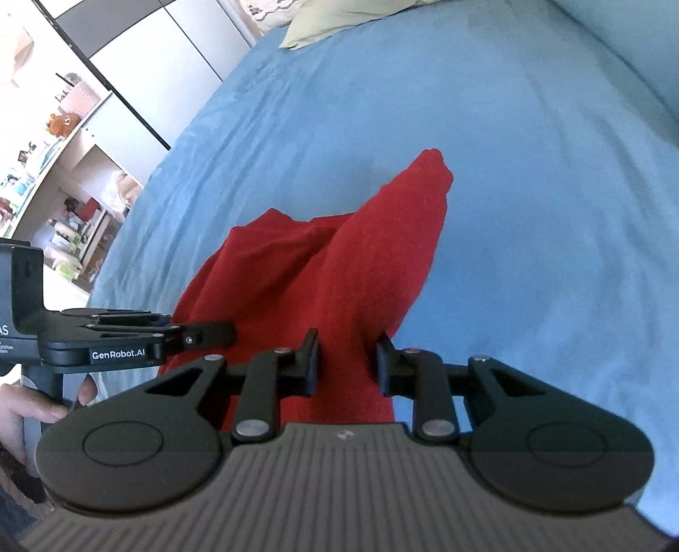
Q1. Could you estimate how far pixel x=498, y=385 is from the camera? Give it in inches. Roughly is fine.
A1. 3

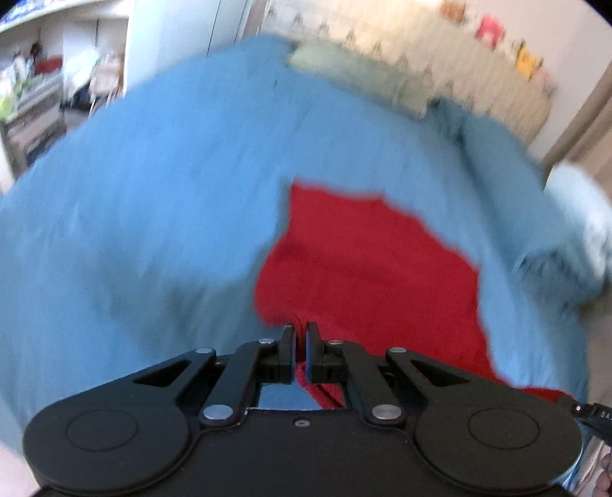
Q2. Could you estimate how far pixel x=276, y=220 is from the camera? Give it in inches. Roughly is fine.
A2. 19

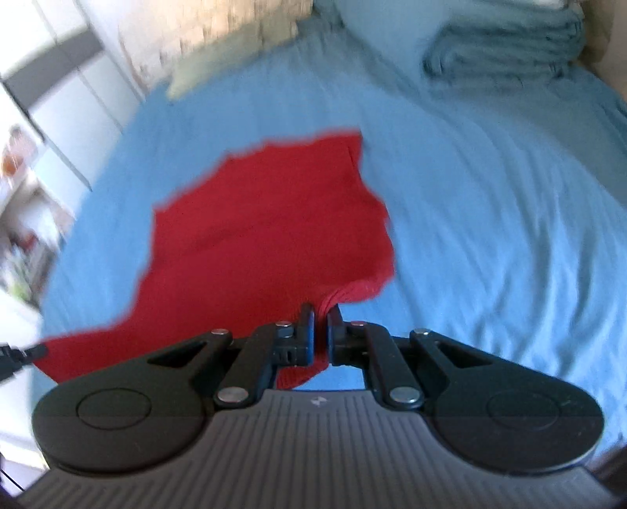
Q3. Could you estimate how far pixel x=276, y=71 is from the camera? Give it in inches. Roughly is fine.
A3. 31

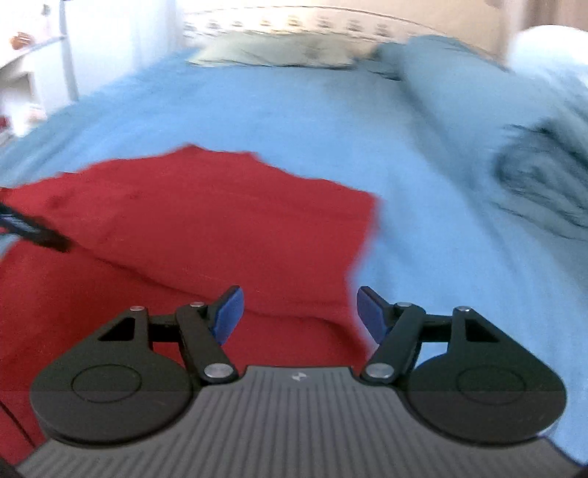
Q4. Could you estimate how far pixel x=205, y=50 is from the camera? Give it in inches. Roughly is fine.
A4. 36

